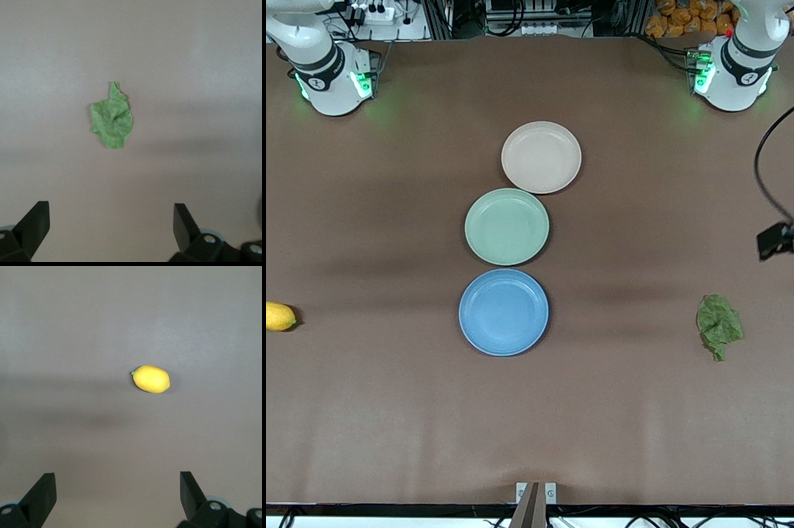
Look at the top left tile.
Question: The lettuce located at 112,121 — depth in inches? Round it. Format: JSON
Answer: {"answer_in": 19}

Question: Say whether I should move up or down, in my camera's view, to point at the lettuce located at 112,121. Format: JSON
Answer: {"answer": "up"}

